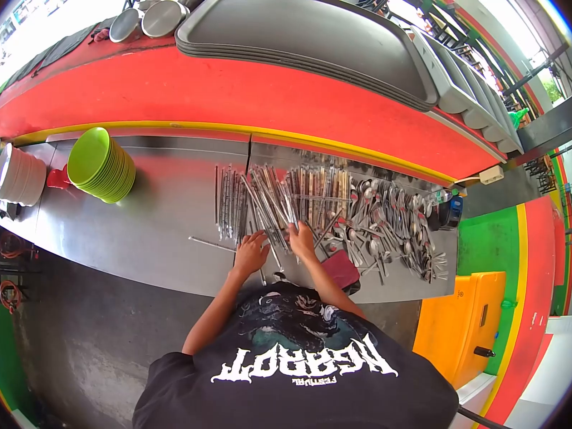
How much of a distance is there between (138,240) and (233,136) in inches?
18.14

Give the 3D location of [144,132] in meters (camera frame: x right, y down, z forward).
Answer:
(-0.491, -0.287, 0.607)

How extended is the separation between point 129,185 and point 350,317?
694mm

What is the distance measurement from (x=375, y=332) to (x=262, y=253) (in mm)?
360

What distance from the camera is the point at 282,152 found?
756mm

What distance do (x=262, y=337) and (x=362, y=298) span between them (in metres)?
0.525

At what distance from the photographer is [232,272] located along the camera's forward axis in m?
0.506

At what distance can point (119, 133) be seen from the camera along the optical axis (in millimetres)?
595

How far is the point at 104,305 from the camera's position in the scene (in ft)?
3.727

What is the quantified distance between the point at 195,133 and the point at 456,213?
1.111m

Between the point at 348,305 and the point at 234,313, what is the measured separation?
10.03 inches

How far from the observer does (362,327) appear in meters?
0.302

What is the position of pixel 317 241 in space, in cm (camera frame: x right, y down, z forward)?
(10.0, 8.7, 69.1)

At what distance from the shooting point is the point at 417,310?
5.300 feet

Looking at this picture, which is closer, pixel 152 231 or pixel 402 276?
pixel 152 231

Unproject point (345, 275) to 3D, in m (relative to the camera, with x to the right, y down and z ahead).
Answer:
(0.188, 0.192, 0.659)

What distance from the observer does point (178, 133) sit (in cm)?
63.7

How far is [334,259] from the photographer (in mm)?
680

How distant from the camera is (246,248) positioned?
564mm
